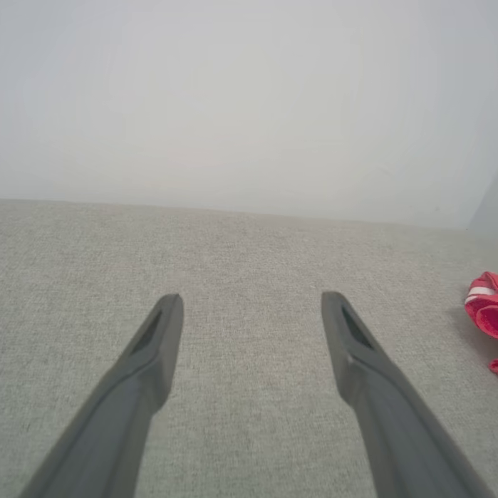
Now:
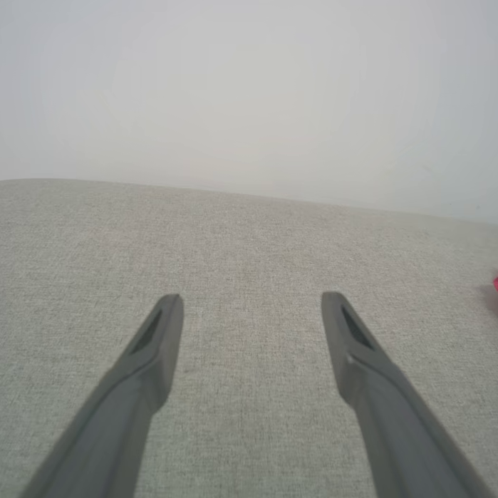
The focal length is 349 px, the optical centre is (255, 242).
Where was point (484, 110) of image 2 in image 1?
[440, 113]
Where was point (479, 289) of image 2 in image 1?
[450, 313]
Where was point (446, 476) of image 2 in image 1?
on the gripper
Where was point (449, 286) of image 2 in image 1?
[418, 312]
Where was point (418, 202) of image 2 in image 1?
[378, 207]
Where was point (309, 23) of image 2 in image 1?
[259, 21]
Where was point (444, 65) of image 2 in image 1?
[401, 67]
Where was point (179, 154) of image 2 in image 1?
[122, 164]
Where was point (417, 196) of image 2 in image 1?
[377, 201]
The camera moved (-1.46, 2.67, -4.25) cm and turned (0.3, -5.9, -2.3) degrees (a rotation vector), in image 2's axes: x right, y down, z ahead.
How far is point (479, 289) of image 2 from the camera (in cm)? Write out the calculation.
In image 1: (450, 313)
Lens distortion: small
With the camera's turn undone = (450, 313) rotated by (-0.3, 5.9, 2.3) degrees = (497, 329)
Disparity in y = 329 − 289 = 40 px
Pixels from centre = 329 − 242 = 87 px
Depth = (focal length × move down − pixels from centre × move ahead) ÷ disparity = (349 × 2.67 − 87 × (-4.25)) ÷ 40 = (931.83 − (-369.75)) ÷ 40 = 1301.58 ÷ 40 = 32.5 cm
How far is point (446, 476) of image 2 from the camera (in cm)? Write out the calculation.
In image 1: it moves with the camera, so can't triangulate
Depth ≈ 5.4 cm
